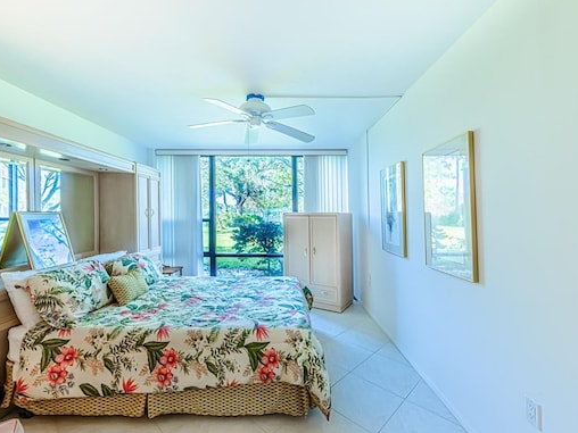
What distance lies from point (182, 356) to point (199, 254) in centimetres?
295

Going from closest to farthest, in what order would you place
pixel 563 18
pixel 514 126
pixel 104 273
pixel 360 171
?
pixel 563 18
pixel 514 126
pixel 104 273
pixel 360 171

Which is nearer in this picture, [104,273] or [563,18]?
[563,18]

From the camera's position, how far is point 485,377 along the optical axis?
1.78 metres

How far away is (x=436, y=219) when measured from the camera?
2235 mm

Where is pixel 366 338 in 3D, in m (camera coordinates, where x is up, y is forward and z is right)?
(-1.32, 3.23, 0.82)

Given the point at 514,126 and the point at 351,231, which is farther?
the point at 351,231

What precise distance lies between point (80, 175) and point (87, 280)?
1679 mm

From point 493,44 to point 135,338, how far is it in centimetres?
269

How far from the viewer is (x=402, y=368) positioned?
2614 millimetres

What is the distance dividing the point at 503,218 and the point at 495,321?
562mm

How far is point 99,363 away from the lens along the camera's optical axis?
5.74 ft

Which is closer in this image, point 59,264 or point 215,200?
point 59,264

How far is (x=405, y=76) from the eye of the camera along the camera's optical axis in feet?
7.96

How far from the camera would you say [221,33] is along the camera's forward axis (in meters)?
1.73

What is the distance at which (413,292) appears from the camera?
267 cm

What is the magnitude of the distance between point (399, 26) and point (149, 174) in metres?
3.34

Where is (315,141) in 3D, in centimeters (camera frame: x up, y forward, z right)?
(110, 438, 36)

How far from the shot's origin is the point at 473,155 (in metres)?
1.85

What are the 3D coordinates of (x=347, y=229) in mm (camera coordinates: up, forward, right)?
(-192, 4456, 843)

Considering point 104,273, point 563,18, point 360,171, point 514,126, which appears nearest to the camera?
point 563,18

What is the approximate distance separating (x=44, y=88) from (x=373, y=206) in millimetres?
3601

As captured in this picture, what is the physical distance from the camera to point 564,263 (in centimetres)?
130
